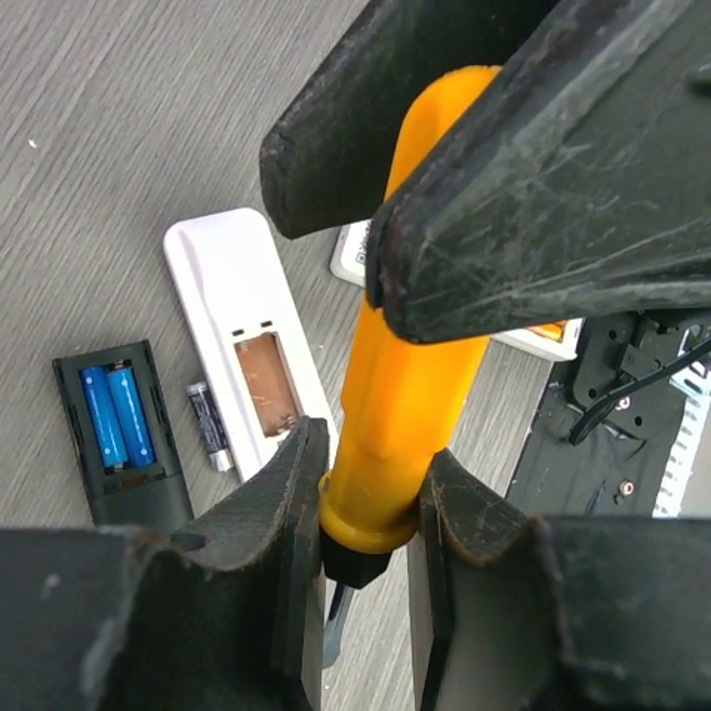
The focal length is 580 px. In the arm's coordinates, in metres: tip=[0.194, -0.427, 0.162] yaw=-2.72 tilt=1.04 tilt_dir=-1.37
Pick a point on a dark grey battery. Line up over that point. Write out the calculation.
Dark grey battery: at (202, 399)
Going straight down, the gripper lands at: (267, 429)
Gap right in the picture ≈ -0.029 m
Gap up in the picture ≈ 0.013 m
Picture right, in the arm's axes = (cos(yaw), sin(yaw)) = (cos(-2.72), sin(-2.72)) = (-0.912, -0.409)
Picture up, in the arm's axes = (-sin(yaw), cos(yaw)) = (0.409, -0.912)
Move = gap right × picture right + gap up × picture up = -0.029 × (-0.912, -0.409) + 0.013 × (0.409, -0.912) = (0.032, 0.000) m
Goal = tip + move = (0.194, -0.427) + (0.032, 0.000) = (0.226, -0.427) m
Length of the move = √(0.032² + 0.000²) = 0.032 m
Lined up before the move (within 0.02 m)? 0.032 ≥ 0.02, so no
